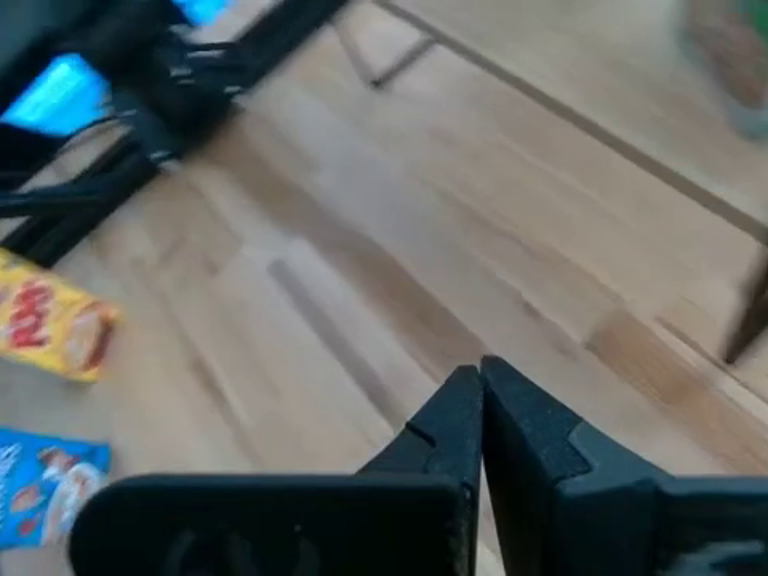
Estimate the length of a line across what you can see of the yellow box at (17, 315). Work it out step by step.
True size ~ 7.9 cm
Edge pixels: (8, 357), (30, 262)
Size in the image = sqrt((30 - 8)**2 + (357 - 262)**2) = 98 px
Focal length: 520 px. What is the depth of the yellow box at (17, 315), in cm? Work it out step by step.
Distance = focal length * true size / size in the image = 520 * 7.9 / 98 = 41.9 cm
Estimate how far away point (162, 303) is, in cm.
49.2
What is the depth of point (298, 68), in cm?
58.7
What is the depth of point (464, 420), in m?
0.07
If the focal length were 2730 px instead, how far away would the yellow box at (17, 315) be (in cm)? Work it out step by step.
Distance = focal length * true size / size in the image = 2730 * 7.9 / 98 = 220.1 cm
